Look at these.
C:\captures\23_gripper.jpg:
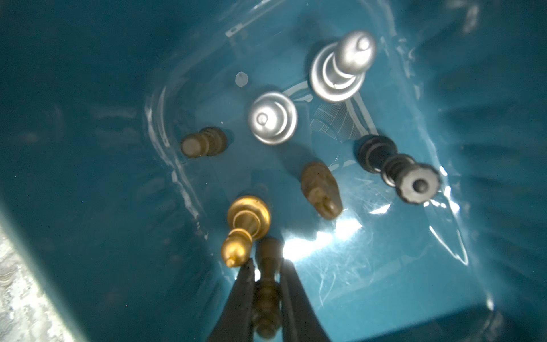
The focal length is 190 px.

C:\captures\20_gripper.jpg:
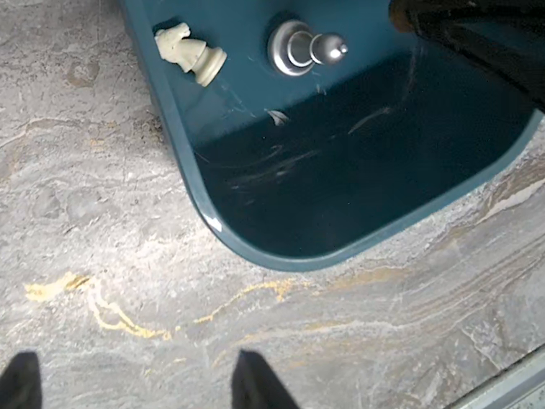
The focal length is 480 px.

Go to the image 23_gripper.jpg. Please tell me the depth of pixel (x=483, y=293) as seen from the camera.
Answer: 10 cm from the camera.
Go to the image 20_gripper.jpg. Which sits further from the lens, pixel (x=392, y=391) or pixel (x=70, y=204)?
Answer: That's pixel (x=392, y=391).
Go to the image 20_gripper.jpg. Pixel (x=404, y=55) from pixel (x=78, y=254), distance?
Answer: It comes to 19 cm.
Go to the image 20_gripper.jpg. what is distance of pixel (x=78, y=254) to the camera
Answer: It's about 21 cm away.
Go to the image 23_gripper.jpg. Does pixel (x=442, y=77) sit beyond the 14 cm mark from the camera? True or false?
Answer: false
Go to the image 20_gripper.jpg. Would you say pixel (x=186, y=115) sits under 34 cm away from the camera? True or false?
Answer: true
